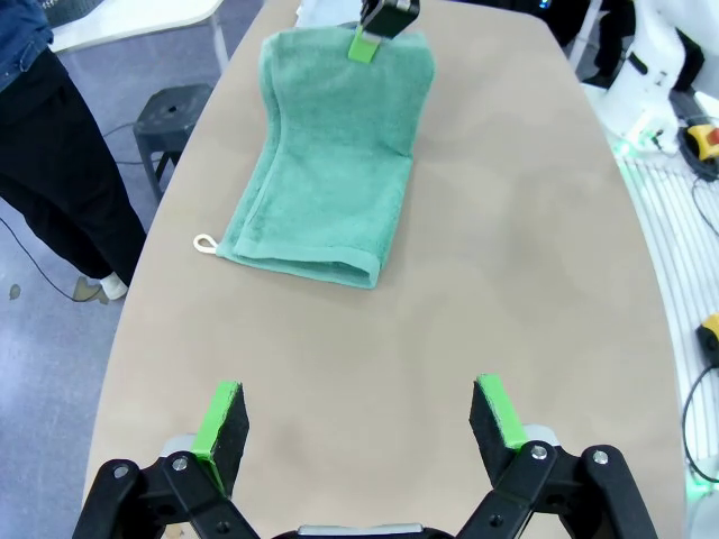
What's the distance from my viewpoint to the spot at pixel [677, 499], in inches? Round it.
11 inches
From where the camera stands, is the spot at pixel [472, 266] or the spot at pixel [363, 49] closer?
The spot at pixel [363, 49]
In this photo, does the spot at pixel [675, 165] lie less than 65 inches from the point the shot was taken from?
Yep
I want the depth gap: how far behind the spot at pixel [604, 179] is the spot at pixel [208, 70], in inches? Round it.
62 inches
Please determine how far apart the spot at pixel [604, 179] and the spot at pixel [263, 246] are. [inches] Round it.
18 inches
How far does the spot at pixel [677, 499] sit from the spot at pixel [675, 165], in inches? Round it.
29 inches
